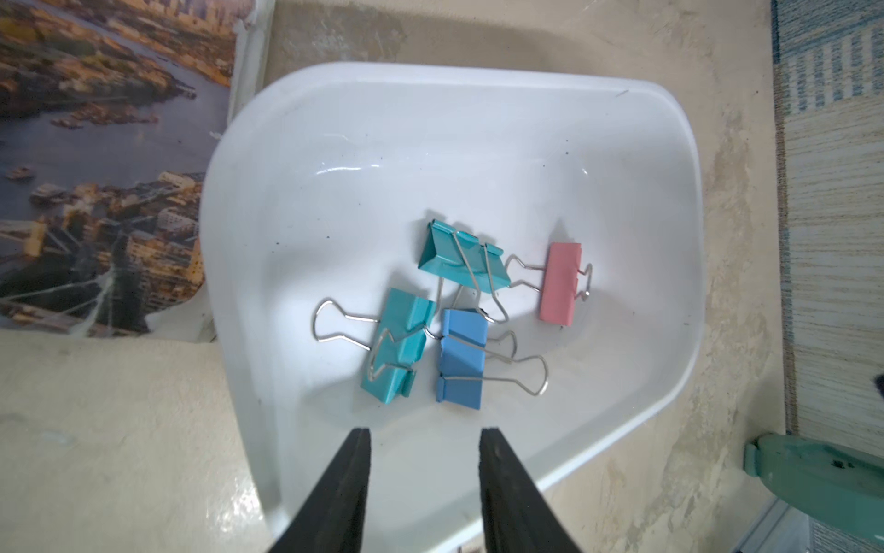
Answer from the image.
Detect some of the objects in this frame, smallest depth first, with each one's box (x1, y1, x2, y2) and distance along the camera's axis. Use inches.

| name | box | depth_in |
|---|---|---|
| city photo print | [0, 0, 254, 337] | 4.2 |
| white plastic bin | [201, 63, 705, 552] | 5.9 |
| blue binder clip | [312, 288, 436, 404] | 6.2 |
| blue binder clip | [418, 219, 511, 323] | 6.5 |
| blue binder clip | [436, 309, 548, 410] | 7.0 |
| pink binder clip | [506, 243, 592, 326] | 8.2 |

